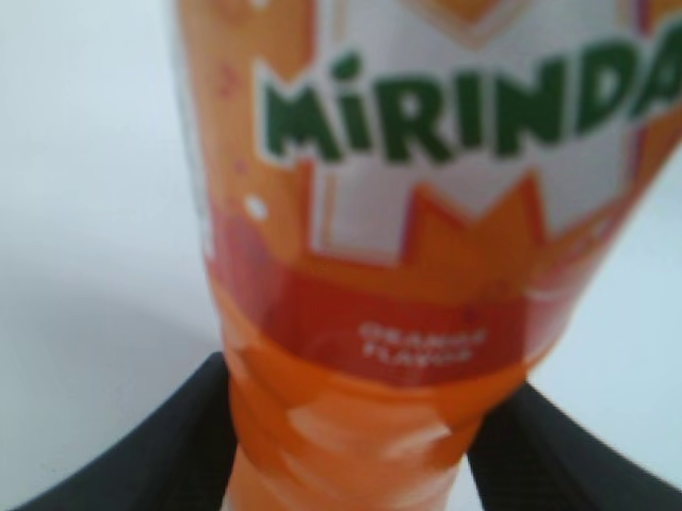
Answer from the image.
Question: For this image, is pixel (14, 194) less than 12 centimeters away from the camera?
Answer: no

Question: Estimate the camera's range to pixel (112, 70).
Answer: about 28.3 centimeters

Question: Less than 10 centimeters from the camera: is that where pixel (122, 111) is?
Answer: no

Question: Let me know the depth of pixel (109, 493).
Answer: about 6.9 centimeters

